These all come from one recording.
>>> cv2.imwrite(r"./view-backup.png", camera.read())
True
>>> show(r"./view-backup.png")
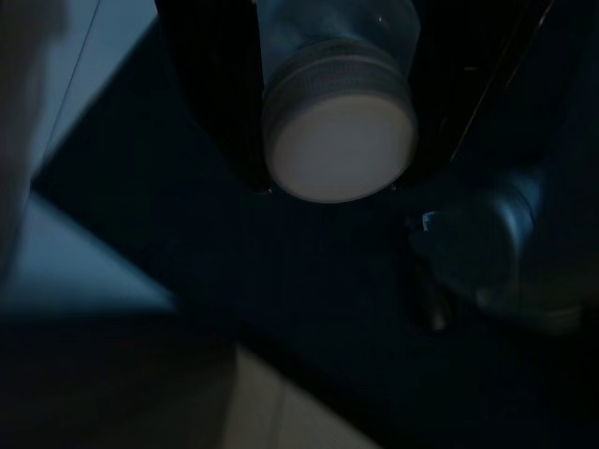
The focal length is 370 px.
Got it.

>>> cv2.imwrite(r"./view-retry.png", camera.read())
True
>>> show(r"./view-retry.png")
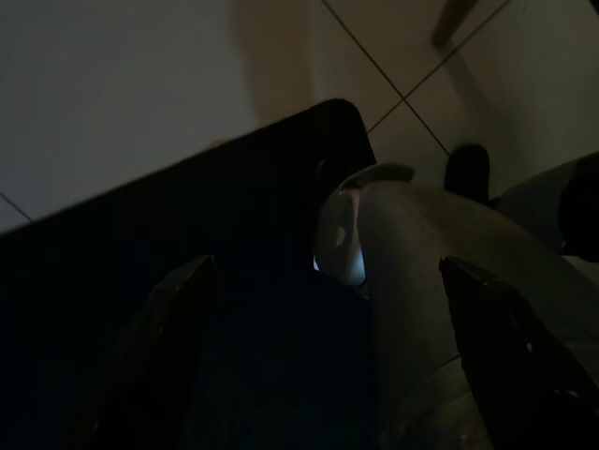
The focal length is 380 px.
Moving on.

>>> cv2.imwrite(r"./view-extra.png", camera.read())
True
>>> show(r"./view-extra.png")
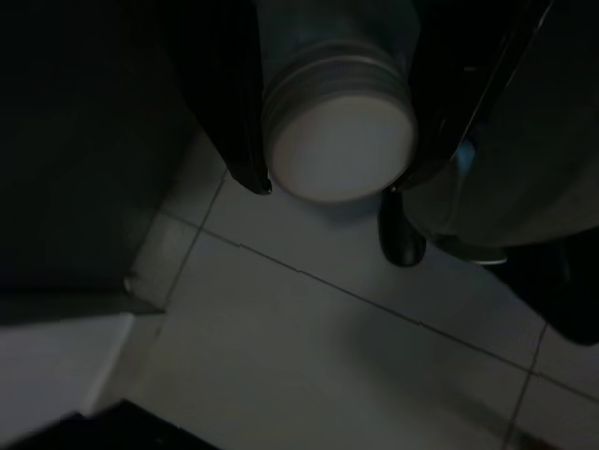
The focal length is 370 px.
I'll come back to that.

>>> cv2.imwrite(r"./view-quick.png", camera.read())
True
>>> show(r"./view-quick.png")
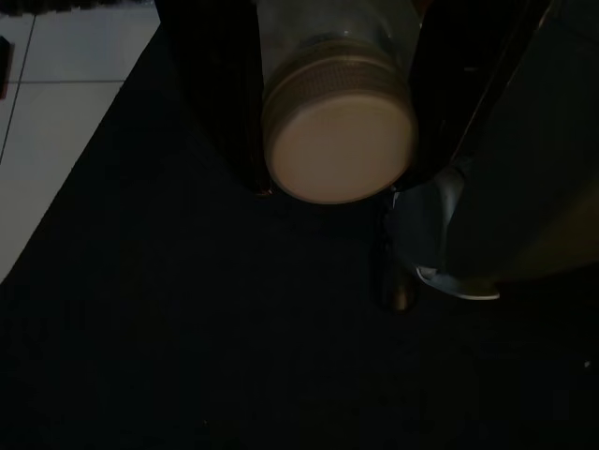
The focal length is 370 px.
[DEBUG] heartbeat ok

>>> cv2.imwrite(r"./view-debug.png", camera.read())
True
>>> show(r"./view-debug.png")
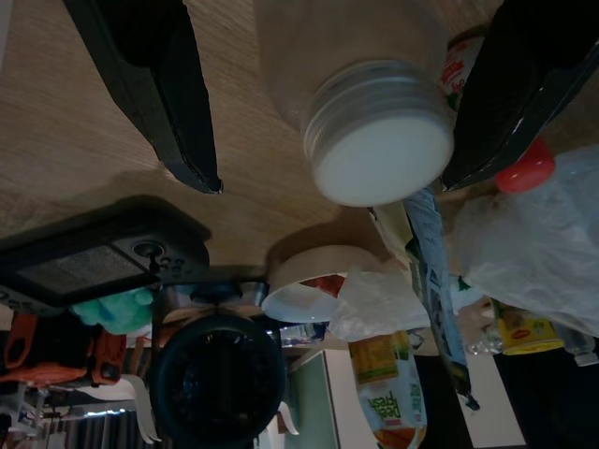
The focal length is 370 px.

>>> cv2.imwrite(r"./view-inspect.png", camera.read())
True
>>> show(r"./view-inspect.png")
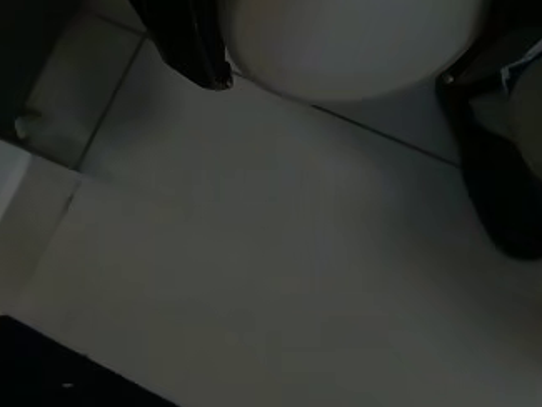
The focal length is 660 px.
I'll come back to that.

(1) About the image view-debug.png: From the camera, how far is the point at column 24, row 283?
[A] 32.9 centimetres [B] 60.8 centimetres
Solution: A
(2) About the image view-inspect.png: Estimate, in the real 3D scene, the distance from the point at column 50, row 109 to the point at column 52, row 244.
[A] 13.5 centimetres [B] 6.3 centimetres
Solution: A
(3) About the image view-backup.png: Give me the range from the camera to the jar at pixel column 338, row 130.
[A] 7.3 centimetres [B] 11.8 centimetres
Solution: A
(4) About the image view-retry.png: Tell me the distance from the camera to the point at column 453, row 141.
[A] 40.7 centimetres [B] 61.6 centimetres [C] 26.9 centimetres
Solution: B
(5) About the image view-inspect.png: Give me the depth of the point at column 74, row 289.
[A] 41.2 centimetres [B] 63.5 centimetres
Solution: B
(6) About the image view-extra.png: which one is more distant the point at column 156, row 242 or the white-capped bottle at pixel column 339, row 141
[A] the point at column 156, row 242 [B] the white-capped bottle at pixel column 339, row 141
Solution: A
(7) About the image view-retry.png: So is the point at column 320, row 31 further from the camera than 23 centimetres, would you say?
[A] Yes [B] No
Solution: A
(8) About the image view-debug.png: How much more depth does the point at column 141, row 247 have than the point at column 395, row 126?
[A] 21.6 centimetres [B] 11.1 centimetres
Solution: A
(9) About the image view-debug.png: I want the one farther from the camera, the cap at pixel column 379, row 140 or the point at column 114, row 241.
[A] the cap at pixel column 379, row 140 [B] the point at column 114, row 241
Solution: B
